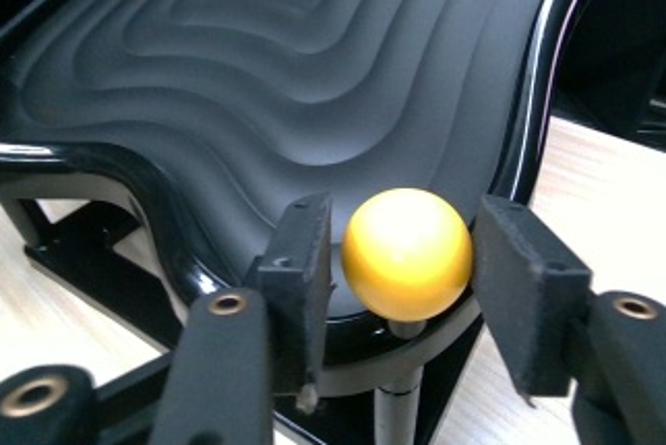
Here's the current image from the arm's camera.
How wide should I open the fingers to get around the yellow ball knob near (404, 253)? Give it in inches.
1.1in.
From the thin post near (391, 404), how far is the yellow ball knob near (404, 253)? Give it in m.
0.060m.
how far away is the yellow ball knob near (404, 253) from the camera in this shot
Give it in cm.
8.5cm.
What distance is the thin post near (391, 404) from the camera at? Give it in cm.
12.3cm.
